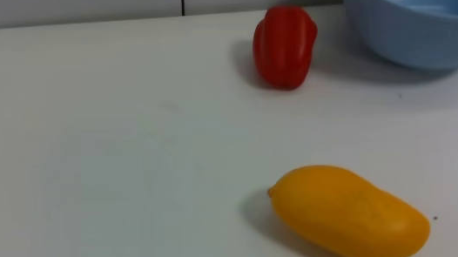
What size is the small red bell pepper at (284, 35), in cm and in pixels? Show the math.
Physical size ≈ 8.3 cm
Edges: (274, 86), (291, 6)
Size in the image = √((291 - 274)² + (86 - 6)²) = 82 px
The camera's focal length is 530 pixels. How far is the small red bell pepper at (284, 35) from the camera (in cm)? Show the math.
Depth = focal length × physical size / size in the image = 530 × 8.3 / 82 = 53.6 cm
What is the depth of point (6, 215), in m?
0.445
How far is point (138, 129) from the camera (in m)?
0.521
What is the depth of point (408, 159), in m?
0.496
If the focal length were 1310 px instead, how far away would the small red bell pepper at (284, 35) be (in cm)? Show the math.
Depth = focal length × physical size / size in the image = 1310 × 8.3 / 82 = 132.6 cm
